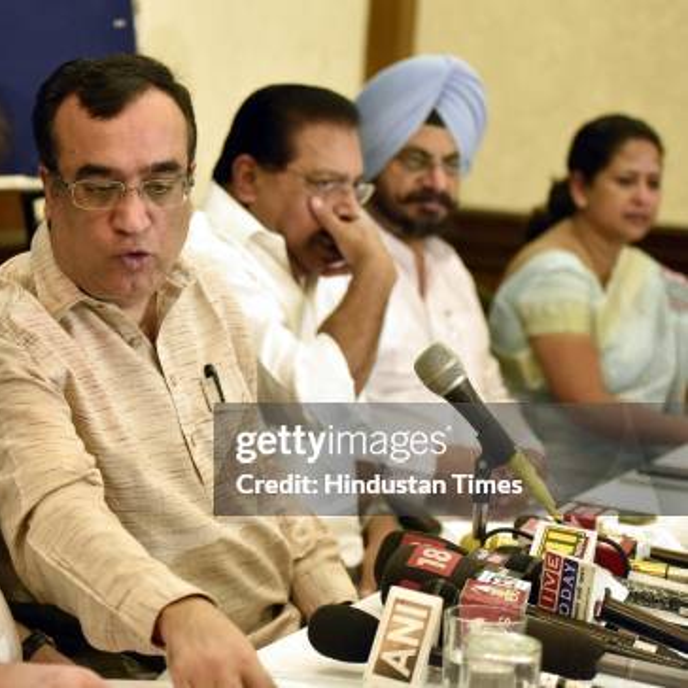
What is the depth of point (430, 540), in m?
3.262
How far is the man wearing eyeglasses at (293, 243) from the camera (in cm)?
403.3
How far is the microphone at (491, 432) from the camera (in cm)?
328.6
